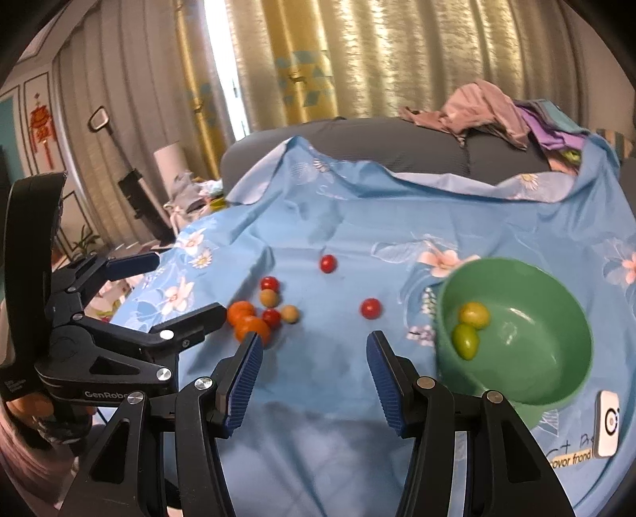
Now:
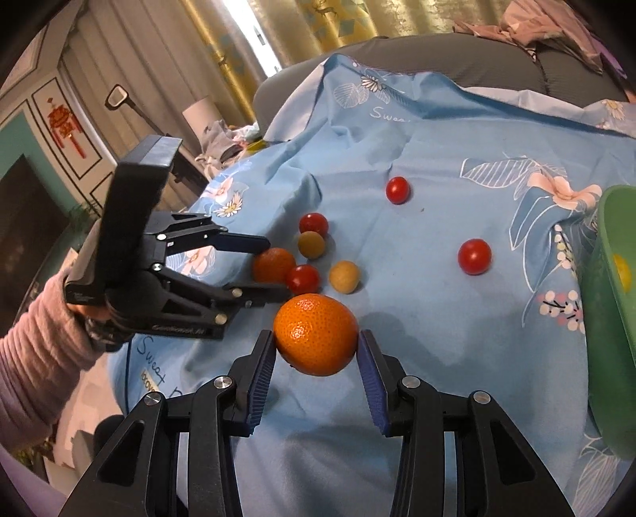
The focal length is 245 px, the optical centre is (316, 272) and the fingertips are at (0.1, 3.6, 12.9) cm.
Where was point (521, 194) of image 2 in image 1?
[412, 267]
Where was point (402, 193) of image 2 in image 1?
[330, 266]
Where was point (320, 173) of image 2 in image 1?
[274, 246]
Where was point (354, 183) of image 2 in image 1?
[298, 256]
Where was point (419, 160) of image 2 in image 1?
[346, 242]
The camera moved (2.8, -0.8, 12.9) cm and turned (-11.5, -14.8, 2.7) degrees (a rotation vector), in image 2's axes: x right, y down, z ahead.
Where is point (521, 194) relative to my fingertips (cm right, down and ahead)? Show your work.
Same point in image 1: (412, 267)
Lens distortion: too large to triangulate
Depth ~ 16.9 cm
Right of the camera ~ 20.1 cm
Down from the camera ~ -7.7 cm
From the fingertips = (right, down, depth) - fingertips = (20.1, -7.7, 16.9) - (0.1, 3.6, 12.9) = (20.0, -11.3, 4.0) cm
Between the fingers? no
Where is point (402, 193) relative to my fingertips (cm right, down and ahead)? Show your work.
Same point in image 1: (330, 266)
Lens distortion: too large to triangulate
Depth ~ 24.0 cm
Right of the camera ~ 9.2 cm
Down from the camera ~ -8.4 cm
From the fingertips = (right, down, depth) - fingertips = (9.2, -8.4, 24.0) - (0.1, 3.6, 12.9) = (9.1, -12.0, 11.1) cm
Between the fingers? no
